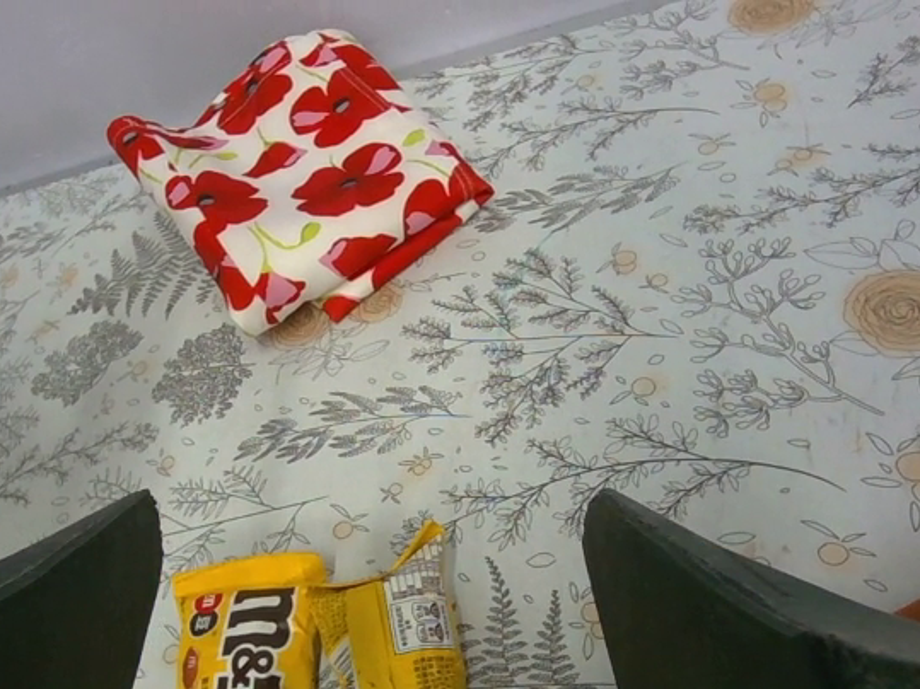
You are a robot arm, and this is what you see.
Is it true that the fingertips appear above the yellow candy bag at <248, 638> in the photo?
yes
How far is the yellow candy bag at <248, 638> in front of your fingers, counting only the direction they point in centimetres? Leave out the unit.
3.0
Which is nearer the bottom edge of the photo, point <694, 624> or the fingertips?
point <694, 624>
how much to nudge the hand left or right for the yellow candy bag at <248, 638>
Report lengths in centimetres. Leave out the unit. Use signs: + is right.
-4.6
